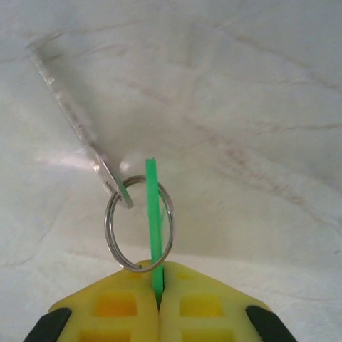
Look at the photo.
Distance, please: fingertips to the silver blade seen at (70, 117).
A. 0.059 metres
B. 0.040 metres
A
